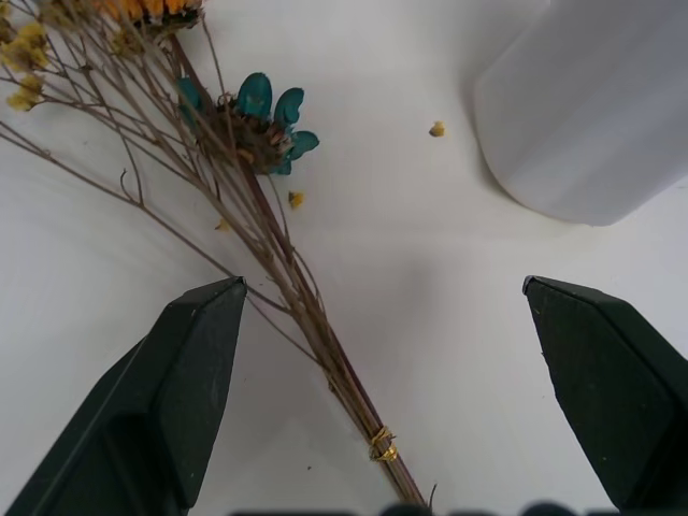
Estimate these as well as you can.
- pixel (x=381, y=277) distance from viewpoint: 15.8 cm.
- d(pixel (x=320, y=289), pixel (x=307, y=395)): 3.7 cm.
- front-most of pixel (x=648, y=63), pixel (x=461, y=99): Pixel (x=648, y=63).
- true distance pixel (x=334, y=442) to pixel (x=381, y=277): 5.9 cm.
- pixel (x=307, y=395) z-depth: 14.4 cm.
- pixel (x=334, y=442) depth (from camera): 14.1 cm.
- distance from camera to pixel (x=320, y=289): 15.4 cm.
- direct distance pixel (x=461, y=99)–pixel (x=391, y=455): 14.6 cm.
